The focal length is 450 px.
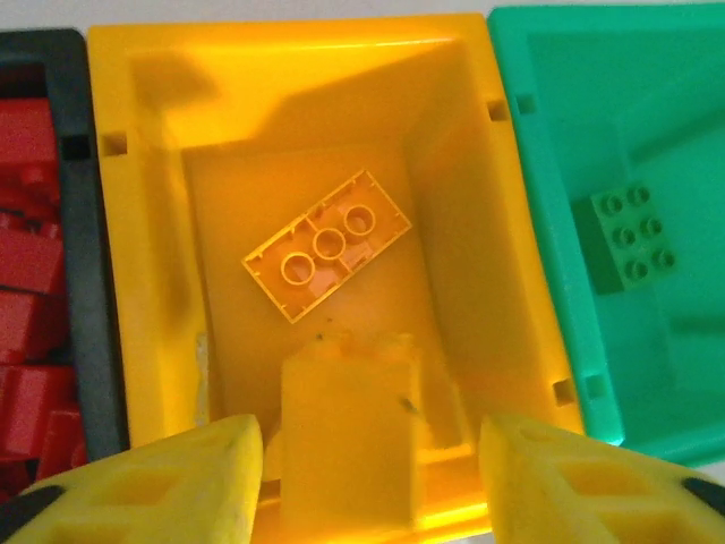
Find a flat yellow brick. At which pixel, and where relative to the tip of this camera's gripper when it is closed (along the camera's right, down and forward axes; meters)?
[326,245], offset (-0.016, -0.045, 0.088)

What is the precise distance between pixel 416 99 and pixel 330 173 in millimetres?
52

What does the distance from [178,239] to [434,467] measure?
0.432 ft

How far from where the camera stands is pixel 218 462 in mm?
71

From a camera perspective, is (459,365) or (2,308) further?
(459,365)

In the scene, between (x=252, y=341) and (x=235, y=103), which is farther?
(x=252, y=341)

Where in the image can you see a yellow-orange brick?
[341,425]

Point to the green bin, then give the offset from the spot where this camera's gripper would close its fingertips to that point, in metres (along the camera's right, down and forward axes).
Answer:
(544, 113), offset (0.056, -0.085, 0.047)

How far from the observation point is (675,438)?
0.172m

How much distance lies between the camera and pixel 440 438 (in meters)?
0.196

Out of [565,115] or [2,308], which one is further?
[565,115]

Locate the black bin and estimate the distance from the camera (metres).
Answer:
(78,227), 0.114 metres

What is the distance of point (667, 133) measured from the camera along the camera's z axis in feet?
0.684

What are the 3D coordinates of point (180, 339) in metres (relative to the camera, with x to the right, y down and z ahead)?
(-0.054, 0.020, 0.131)

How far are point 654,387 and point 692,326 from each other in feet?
0.115

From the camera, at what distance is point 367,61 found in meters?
0.144

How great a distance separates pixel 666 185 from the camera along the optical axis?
213 millimetres

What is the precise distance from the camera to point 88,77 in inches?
4.71

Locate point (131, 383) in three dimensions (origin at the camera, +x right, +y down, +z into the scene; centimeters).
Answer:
(-5.8, 2.8, 11.0)

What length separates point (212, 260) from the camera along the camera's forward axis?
18.9cm

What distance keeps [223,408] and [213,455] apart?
114 millimetres

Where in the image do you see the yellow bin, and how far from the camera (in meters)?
(453, 149), 0.160 meters
